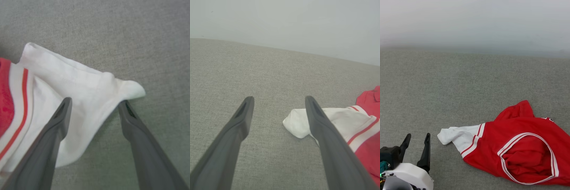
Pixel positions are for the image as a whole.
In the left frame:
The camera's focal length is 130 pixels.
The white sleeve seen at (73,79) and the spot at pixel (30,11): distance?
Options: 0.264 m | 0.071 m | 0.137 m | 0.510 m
0.137 m
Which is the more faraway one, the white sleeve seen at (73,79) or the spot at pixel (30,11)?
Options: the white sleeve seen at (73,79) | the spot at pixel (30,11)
the spot at pixel (30,11)
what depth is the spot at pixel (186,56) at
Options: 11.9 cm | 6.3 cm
11.9 cm
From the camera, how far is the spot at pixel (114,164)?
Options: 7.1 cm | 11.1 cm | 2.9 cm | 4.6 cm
11.1 cm
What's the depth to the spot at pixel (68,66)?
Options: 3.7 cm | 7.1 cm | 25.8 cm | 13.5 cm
13.5 cm
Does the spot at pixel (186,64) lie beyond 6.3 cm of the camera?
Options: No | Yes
Yes
